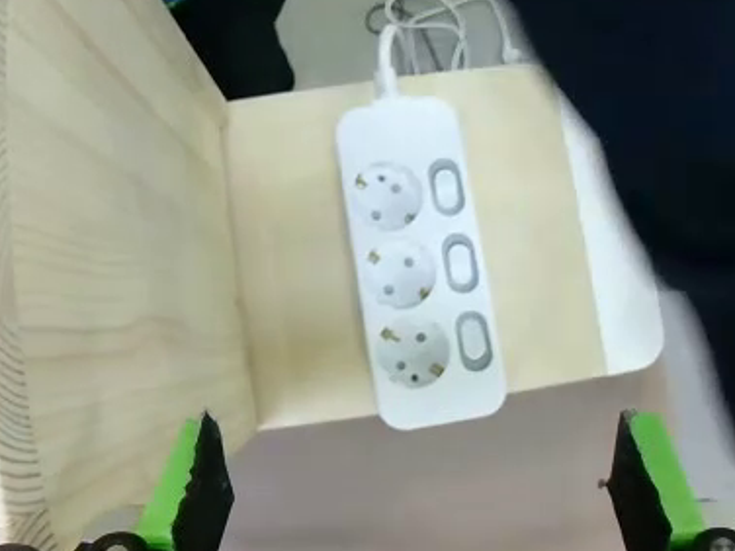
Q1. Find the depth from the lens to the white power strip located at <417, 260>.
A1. 14.7 in

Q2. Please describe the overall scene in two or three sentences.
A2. A white power strip with three sockets and three switches rests on a pale wooden surface, beside an upright wooden panel. White cables lie beyond the far edge of the surface, and a dark, blurred shape fills the upper right. Green and black gripper fingers are visible at the lower left and lower right.

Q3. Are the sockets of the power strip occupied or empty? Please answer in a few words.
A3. All of them are empty.

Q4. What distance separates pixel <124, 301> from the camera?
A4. 8.4 in

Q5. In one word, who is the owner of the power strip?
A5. Indeterminable.

